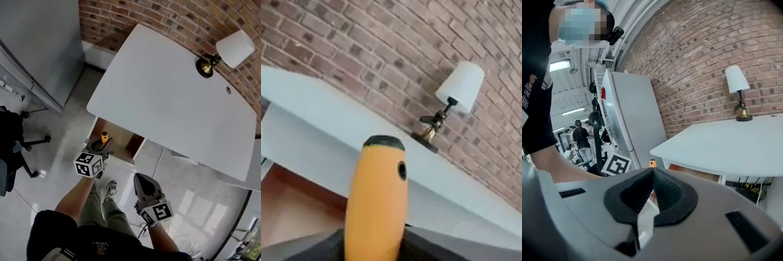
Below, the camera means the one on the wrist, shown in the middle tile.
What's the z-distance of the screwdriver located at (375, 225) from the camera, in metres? 0.075
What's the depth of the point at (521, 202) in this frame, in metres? 1.255
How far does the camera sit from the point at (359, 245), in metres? 0.077
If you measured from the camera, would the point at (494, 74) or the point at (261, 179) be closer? point at (261, 179)
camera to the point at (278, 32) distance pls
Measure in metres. 0.584
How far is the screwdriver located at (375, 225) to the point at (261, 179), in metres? 0.205
